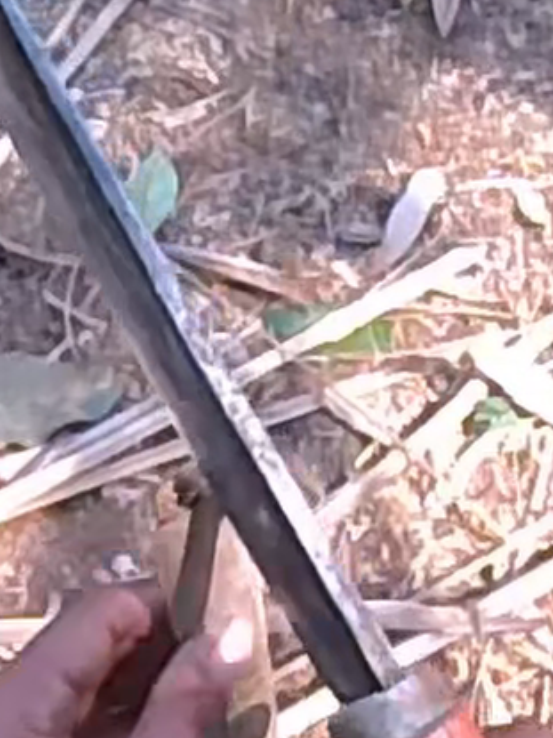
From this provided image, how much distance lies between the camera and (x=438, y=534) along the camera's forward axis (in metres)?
0.76

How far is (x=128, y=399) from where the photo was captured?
82.8cm

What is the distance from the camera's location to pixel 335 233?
2.937ft

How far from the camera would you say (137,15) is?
1043mm

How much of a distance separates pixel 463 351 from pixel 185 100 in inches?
12.37

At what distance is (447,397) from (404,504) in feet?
0.24

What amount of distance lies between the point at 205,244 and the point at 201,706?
1.830 feet

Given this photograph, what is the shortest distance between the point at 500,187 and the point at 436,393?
0.19m

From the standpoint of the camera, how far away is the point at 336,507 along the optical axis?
77.1 centimetres

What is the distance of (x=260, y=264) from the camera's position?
0.88 m

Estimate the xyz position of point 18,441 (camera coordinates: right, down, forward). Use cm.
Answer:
(-14.8, 4.1, 81.6)

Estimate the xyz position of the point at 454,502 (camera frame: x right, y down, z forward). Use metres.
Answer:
(0.099, 0.074, 0.767)

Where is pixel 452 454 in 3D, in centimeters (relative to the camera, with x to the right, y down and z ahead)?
(10.0, 4.8, 78.1)

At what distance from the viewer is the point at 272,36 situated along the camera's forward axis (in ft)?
3.36

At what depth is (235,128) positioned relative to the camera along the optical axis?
0.97 m

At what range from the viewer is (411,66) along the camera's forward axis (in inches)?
39.20
